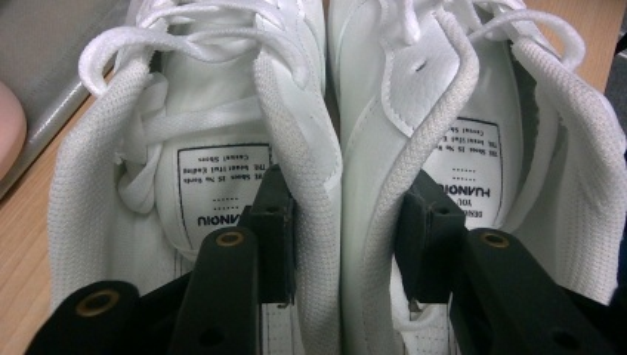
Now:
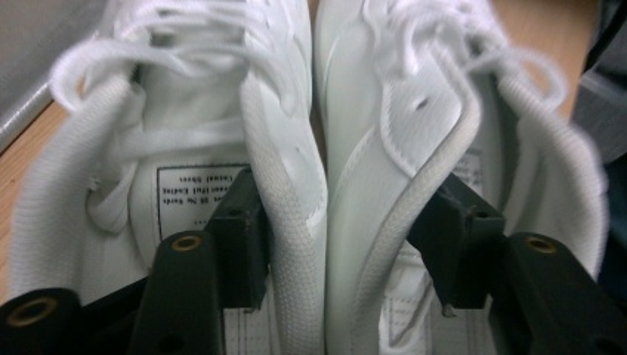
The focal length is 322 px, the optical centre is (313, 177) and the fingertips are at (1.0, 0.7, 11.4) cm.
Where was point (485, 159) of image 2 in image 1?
[503, 129]
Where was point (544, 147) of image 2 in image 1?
[561, 108]
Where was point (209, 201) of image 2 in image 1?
[226, 179]
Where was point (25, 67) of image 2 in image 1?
[62, 69]
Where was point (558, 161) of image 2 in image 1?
[574, 121]
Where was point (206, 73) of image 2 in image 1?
[221, 56]
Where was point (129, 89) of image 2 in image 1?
[148, 72]
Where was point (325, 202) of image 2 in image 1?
[340, 168]
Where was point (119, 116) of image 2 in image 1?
[140, 96]
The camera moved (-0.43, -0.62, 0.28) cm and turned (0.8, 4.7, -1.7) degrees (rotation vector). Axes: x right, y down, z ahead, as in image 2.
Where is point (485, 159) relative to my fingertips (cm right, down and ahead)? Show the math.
Match in image 1: (503, 129)
Lens distortion: small, but there's too little parallax to triangulate reliably
Depth ~ 15.6 cm
Right of the camera = (x - centre x) * depth / focal length = (485 - 313) * 15.6 / 322 = 8.3 cm
Down from the camera = (y - centre y) * depth / focal length = (159 - 177) * 15.6 / 322 = -0.9 cm
Offset = (right, down, depth) - fingertips = (8.3, -0.9, 15.6) - (1.0, 0.7, 11.4) = (7.3, -1.6, 4.2) cm
Between the fingers? no
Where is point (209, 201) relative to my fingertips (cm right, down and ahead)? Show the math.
Match in image 1: (226, 179)
Lens distortion: small, but there's too little parallax to triangulate reliably
Depth ~ 14.4 cm
Right of the camera = (x - centre x) * depth / focal length = (209 - 313) * 14.4 / 322 = -4.7 cm
Down from the camera = (y - centre y) * depth / focal length = (201 - 177) * 14.4 / 322 = 1.1 cm
Offset = (right, down, depth) - fingertips = (-4.7, 1.1, 14.4) - (1.0, 0.7, 11.4) = (-5.7, 0.4, 3.0) cm
Between the fingers? no
